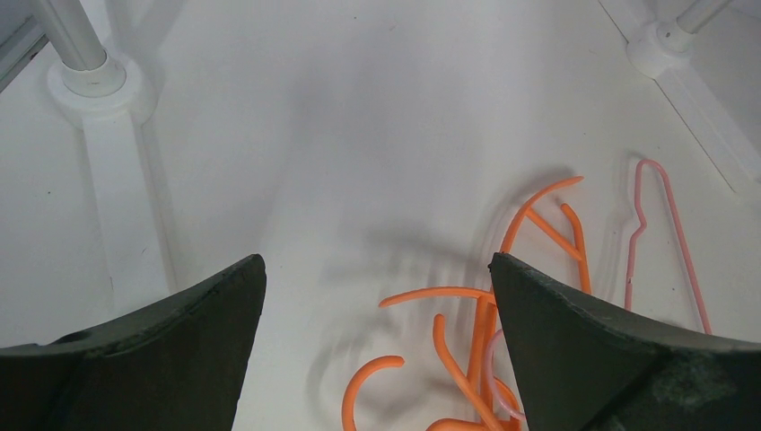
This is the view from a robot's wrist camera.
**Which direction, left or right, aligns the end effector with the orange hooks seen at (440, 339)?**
Right!

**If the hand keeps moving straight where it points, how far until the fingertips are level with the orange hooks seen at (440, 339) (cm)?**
Still 1.5 centimetres.

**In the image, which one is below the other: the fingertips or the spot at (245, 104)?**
The fingertips appear below the spot at (245, 104) in the image.

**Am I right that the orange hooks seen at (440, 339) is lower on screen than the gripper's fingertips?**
Yes.

